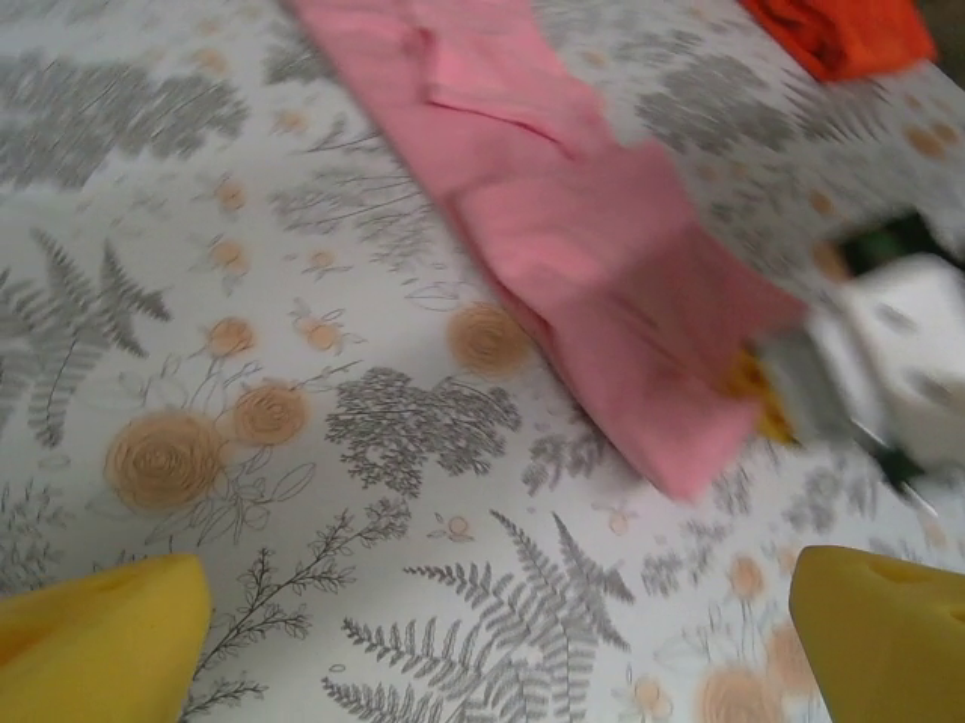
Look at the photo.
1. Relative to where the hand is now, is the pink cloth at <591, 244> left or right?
Right
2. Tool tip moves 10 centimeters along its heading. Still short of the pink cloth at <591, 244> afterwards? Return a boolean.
True
